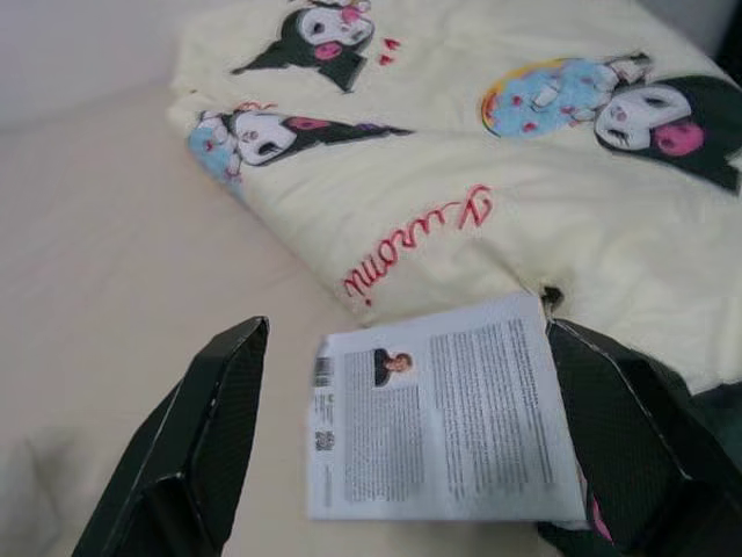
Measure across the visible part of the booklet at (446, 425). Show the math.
Real size: about 14.1 cm
Opposite edges: (446, 312), (446, 519)
Size in pixels = 519 - 312 = 207 px
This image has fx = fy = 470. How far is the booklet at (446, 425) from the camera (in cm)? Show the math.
Depth = focal length * real size / size in pixels = 470 * 14.1 / 207 = 32.0 cm
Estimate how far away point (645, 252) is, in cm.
29.3
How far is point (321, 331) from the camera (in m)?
0.461
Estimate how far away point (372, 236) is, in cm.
39.1
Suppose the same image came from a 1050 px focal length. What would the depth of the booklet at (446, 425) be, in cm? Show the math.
Depth = focal length * real size / size in pixels = 1050 * 14.1 / 207 = 71.5 cm
